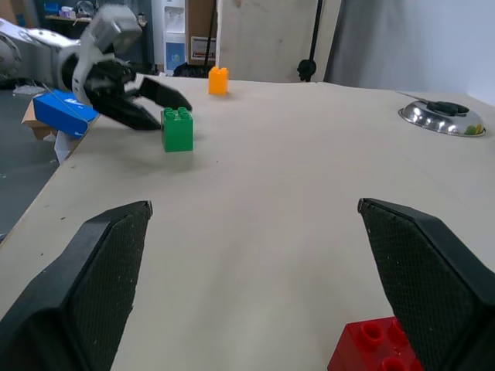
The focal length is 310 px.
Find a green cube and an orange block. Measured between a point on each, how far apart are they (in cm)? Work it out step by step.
Green cube: at (175, 121), depth ≈ 33.5 cm
Orange block: at (217, 76), depth ≈ 54.1 cm
Difference in the image plane ≈ 12.6 cm
Depth difference = 54.1 − 33.5 = 20.6 cm
Straight-line distance = √(difference in the image plane² + depth difference²) = √(12.6² + 20.6²) = 24.1 cm
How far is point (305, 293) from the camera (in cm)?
19.0
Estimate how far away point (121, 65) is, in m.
0.356
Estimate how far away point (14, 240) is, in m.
0.213
